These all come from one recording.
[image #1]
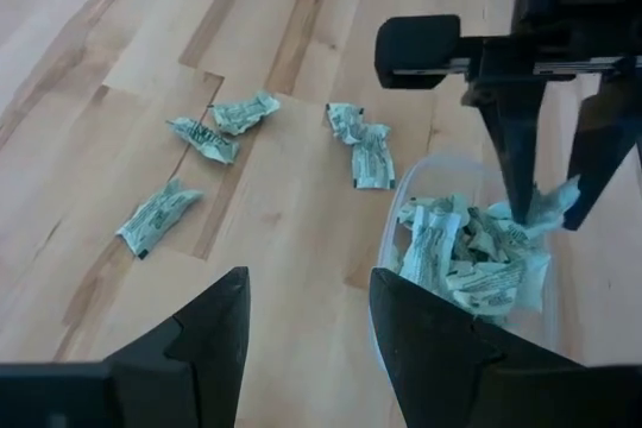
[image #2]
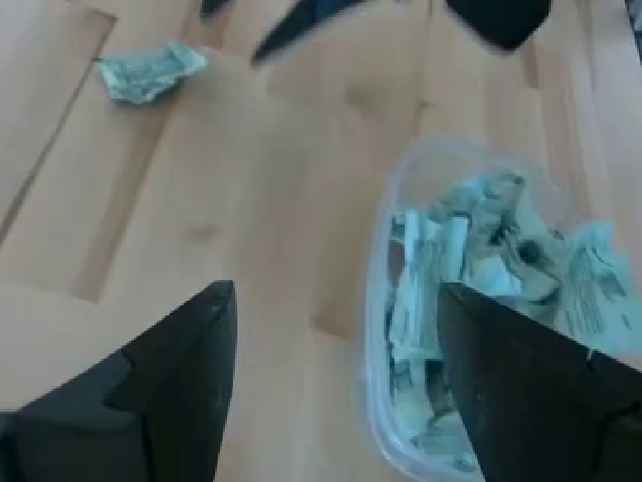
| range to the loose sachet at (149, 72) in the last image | 27 cm |
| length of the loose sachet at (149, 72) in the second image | 5 cm |
